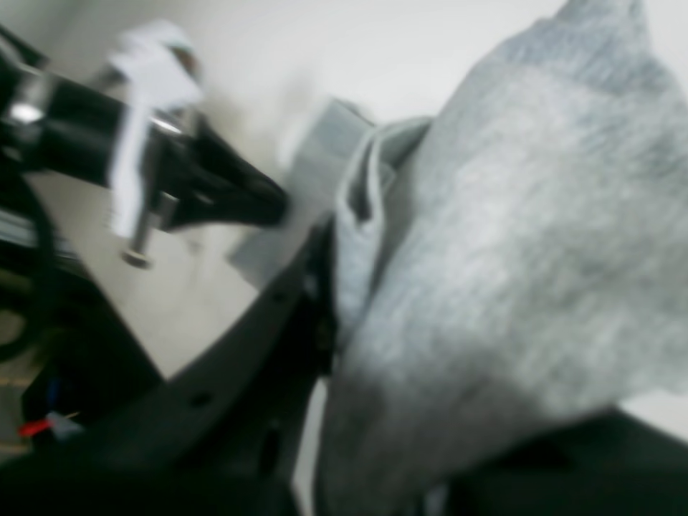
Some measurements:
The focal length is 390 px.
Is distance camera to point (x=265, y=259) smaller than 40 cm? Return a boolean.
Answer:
True
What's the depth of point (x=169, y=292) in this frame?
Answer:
35.2 cm.
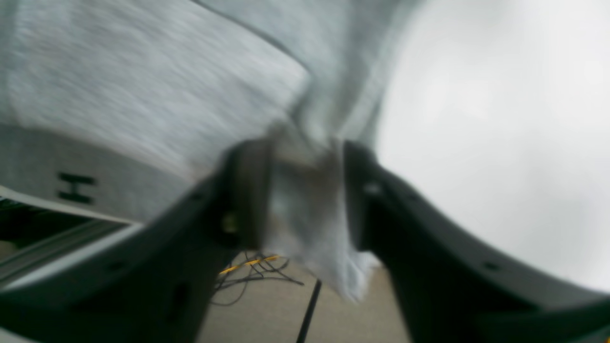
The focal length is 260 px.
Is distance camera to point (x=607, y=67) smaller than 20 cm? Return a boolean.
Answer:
True
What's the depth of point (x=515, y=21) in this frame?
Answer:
11.1 cm.
